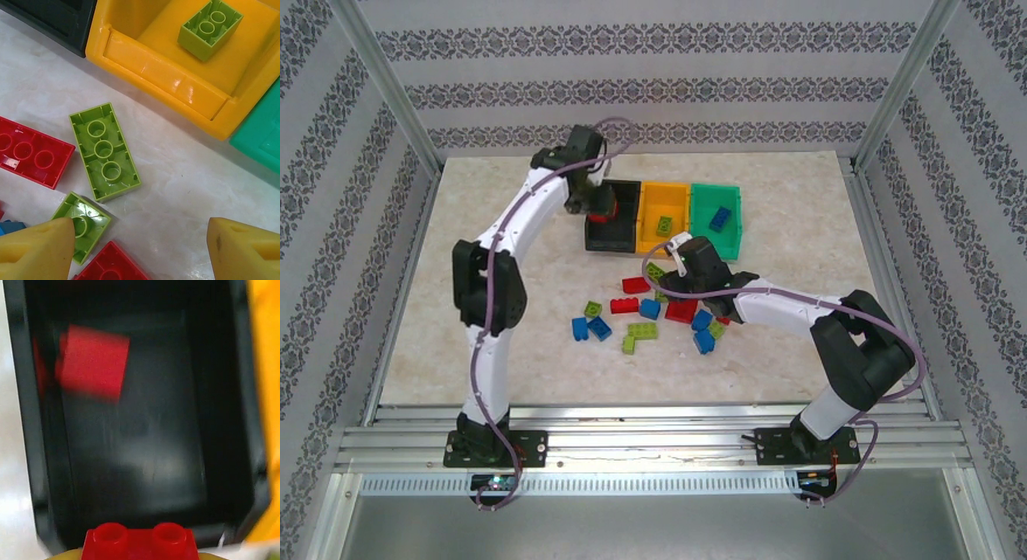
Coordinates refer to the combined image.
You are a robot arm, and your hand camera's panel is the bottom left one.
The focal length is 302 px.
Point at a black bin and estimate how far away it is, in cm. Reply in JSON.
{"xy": [143, 455], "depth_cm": 22.5}
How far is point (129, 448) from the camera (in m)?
0.224
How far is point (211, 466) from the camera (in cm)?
21.4
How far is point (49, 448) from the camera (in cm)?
15.5
